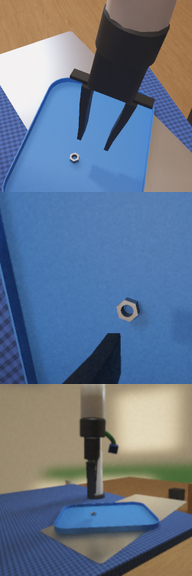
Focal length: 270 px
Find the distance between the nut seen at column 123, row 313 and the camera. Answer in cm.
About 22.3cm
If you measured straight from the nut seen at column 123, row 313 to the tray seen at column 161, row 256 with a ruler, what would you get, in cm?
About 5.6cm
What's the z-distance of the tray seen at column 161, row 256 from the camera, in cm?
About 20.6cm
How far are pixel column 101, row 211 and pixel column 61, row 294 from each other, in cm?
About 7.9cm
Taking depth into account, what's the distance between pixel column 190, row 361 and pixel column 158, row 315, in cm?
About 4.8cm
